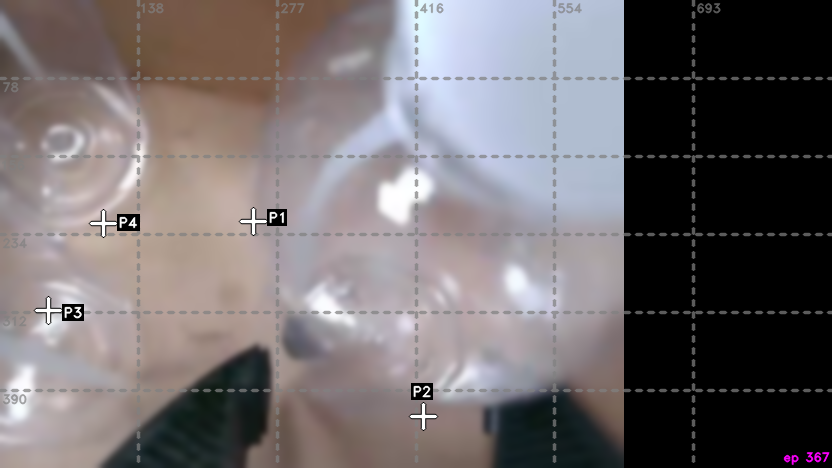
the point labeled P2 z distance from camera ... 13.2 cm
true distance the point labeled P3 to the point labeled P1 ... 4.8 cm
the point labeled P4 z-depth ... 14.3 cm
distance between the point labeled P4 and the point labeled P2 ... 8.3 cm
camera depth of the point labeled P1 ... 14.2 cm
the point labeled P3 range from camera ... 13.8 cm
